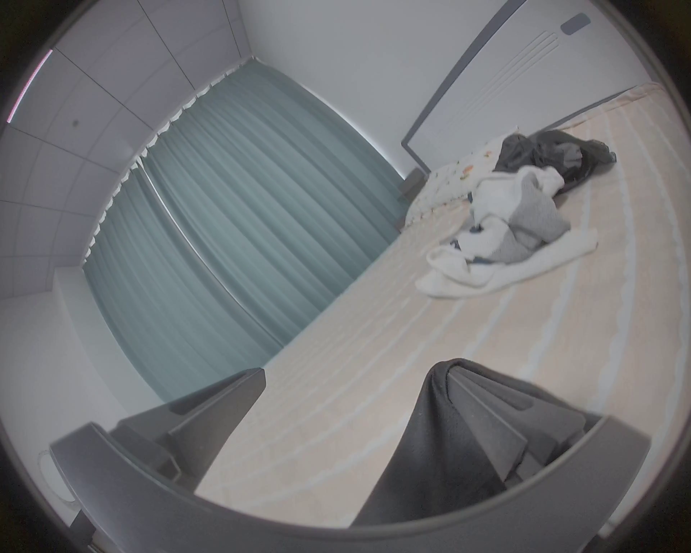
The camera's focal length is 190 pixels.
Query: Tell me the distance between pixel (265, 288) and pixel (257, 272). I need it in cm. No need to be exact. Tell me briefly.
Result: Measured point to point, pixel (265, 288) and pixel (257, 272) are 14 centimeters apart.
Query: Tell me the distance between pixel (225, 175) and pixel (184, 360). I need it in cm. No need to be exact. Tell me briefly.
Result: Measured point to point, pixel (225, 175) and pixel (184, 360) are 171 centimeters apart.
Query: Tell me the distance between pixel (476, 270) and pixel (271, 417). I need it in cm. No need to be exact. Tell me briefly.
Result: Measured point to point, pixel (476, 270) and pixel (271, 417) are 60 centimeters apart.
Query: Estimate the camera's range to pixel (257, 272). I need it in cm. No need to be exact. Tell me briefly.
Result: The z-distance from the camera to pixel (257, 272) is 138 centimeters.
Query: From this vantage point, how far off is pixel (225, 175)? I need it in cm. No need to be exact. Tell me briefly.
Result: Pixel (225, 175) appears at a camera distance of 128 centimeters.
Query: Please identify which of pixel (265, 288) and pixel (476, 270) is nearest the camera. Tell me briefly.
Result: Comparing pixel (265, 288) and pixel (476, 270), the smaller distance from the camera belongs to pixel (476, 270).
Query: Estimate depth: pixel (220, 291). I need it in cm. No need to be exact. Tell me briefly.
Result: The distance from the camera to pixel (220, 291) is 134 centimeters.
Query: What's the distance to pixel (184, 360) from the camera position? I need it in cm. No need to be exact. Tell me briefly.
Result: Seen from the camera, pixel (184, 360) lies at a depth of 133 centimeters.
